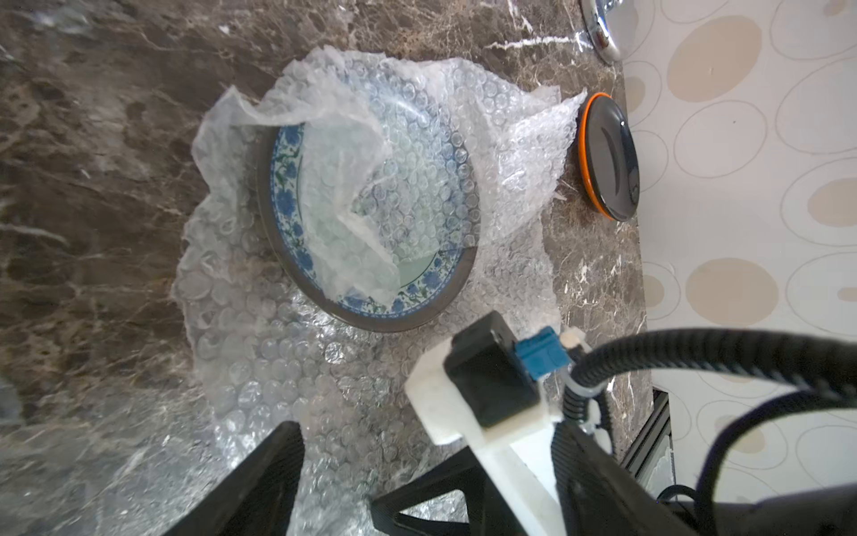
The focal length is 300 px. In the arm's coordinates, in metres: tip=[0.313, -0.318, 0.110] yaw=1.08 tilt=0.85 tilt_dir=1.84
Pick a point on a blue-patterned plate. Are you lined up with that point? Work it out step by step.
Blue-patterned plate: at (433, 276)
Where the gripper would land if it went straight down: (317, 374)
Offset right in the image ~ 0.079 m
Offset up in the image ~ 0.054 m
Image right, in the arm's axes = (cos(yaw), sin(yaw)) = (cos(1.08), sin(1.08)) = (0.471, 0.882)
Image up, in the arm's axes = (-sin(yaw), cos(yaw)) = (-0.882, 0.471)
Move = offset right * image right + offset up * image up = 0.079 * (0.471, 0.882) + 0.054 * (-0.882, 0.471) = (-0.010, 0.095) m
Goal = tip + move = (0.313, -0.318) + (-0.010, 0.095) = (0.303, -0.223) m
Length of the move = sqrt((-0.010)**2 + 0.095**2) = 0.096 m
Lined up (within 0.02 m)? 0.096 >= 0.02, so no
